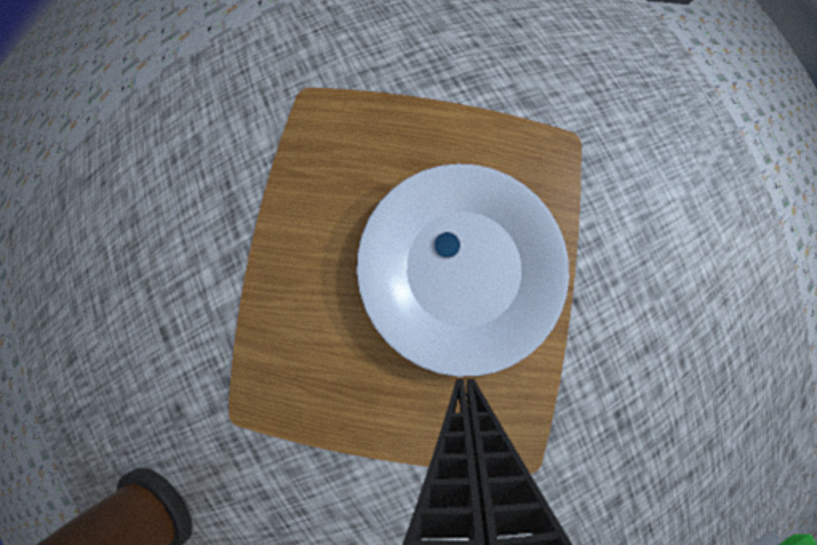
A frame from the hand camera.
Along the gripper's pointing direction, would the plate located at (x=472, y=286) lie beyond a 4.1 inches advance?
yes
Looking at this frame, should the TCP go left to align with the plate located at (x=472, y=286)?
no
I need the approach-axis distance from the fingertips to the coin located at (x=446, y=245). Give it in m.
0.16 metres
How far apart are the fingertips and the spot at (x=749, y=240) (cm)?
41 centimetres
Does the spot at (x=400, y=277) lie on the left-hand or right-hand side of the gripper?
left
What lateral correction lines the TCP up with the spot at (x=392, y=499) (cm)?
left: 4 centimetres
